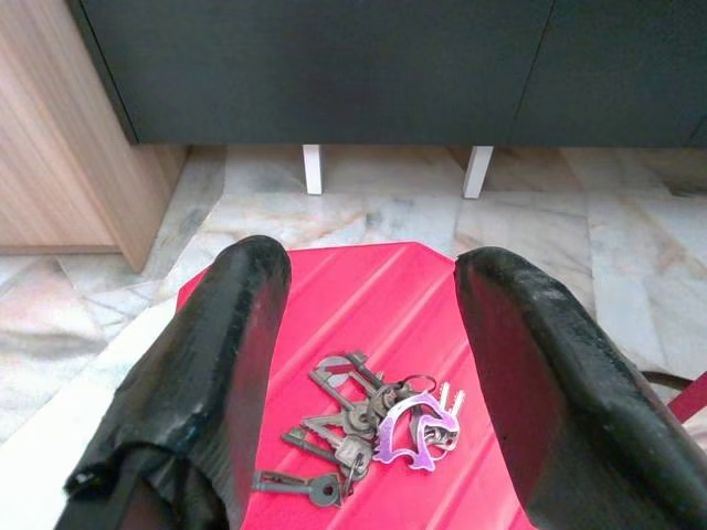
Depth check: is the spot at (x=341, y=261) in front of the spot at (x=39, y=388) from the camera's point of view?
Yes.
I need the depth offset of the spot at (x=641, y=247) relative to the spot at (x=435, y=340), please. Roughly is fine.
Around 0.68 m deeper.
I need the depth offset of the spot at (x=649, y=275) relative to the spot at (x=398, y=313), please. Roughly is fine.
0.61 m more distance.
